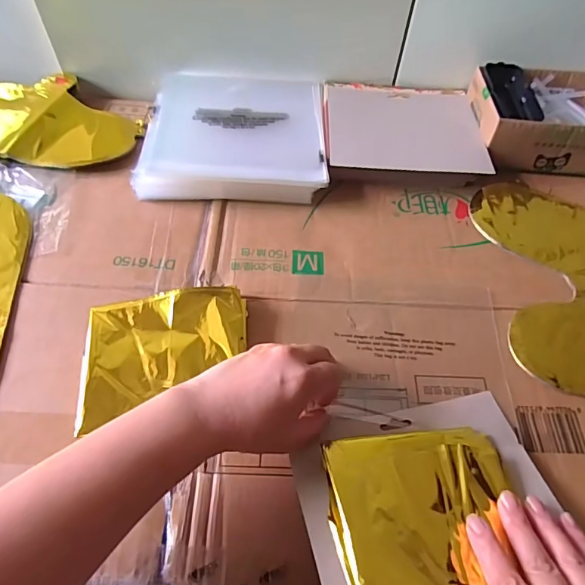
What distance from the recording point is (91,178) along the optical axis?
553 millimetres

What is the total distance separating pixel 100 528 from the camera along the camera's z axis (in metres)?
0.260

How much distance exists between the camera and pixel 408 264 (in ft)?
1.606

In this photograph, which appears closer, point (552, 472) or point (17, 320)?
point (552, 472)

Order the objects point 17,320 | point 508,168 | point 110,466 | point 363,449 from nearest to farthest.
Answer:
point 110,466
point 363,449
point 17,320
point 508,168

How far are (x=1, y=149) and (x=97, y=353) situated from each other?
33.6 cm

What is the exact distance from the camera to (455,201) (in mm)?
552

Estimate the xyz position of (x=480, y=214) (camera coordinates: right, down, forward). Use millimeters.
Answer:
(227, -94, 540)

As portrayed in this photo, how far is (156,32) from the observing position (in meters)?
0.662

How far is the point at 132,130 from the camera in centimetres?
60.1

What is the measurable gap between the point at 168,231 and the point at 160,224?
0.016 m

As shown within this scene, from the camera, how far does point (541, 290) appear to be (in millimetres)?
474

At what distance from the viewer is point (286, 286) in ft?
1.520

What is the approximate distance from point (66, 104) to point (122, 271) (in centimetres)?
30.3

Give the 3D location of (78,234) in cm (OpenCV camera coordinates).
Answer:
(-23.9, -6.5, 50.1)

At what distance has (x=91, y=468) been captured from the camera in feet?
0.854

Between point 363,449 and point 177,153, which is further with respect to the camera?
point 177,153

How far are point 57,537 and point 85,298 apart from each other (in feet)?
0.824

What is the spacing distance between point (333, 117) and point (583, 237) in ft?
1.106

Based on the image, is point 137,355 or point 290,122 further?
point 290,122

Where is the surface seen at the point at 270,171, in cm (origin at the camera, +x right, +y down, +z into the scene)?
(-2.6, -14.2, 52.9)

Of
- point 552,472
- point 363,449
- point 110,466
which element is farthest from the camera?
point 552,472

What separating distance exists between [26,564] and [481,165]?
0.563m
